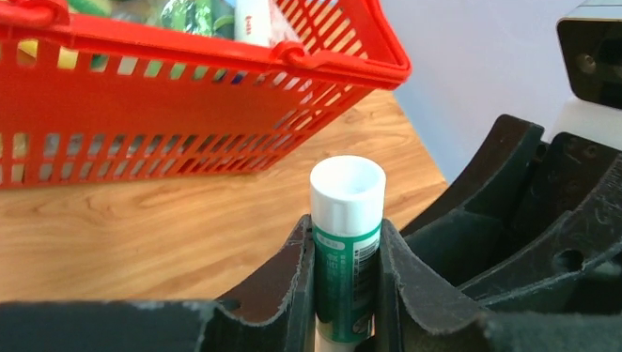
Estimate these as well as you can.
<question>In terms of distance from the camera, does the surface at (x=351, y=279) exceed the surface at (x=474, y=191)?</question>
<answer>No</answer>
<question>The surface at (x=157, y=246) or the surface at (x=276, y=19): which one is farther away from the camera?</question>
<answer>The surface at (x=157, y=246)</answer>
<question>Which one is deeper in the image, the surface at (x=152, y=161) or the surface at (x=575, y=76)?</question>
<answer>The surface at (x=152, y=161)</answer>
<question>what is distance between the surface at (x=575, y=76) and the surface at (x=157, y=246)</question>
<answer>386 millimetres</answer>
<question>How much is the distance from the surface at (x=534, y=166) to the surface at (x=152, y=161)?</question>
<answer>342 millimetres</answer>
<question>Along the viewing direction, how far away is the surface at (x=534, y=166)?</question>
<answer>167 millimetres</answer>
